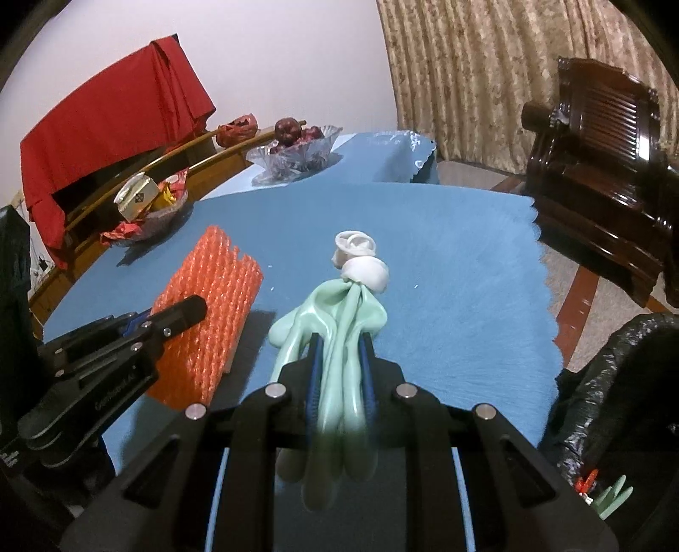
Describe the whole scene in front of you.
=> I'm looking at an indoor room with a table under a blue scalloped cover, where black grippers are by a pale green glove-like item and an orange bubble-wrapped item. Behind the table are a draped red cloth, bowls with fruit and other items, and a patterned curtain. A dark wooden chair stands on the right, with a black-lined bin below it.
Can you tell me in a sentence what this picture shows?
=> It shows a black gripper around a pale green, glove-like item with a white top, above a table with a blue cover, while another black gripper at the left is by an orange bubble-wrapped item.
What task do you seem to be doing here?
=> I seem to be picking up the pale green glove-like item, perhaps to put it in the bin.
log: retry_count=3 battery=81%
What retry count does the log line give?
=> The log line gives a retry count of 3.
Taking 40 centimeters as the threshold, is point [192, 291] beyond it from the camera? Yes or no?
=> no
